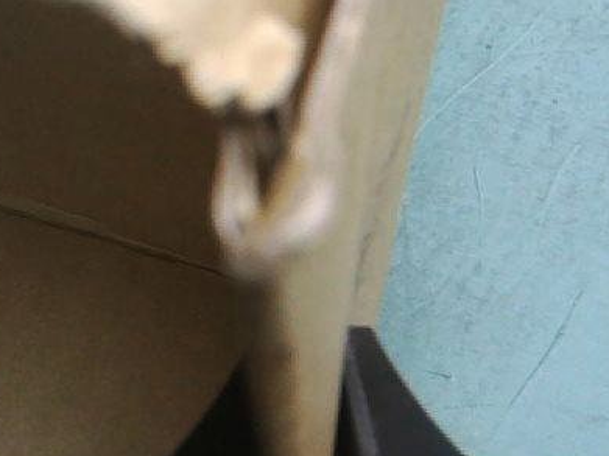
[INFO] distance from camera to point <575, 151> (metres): 0.260
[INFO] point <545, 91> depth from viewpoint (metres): 0.269
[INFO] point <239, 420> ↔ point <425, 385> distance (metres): 0.147
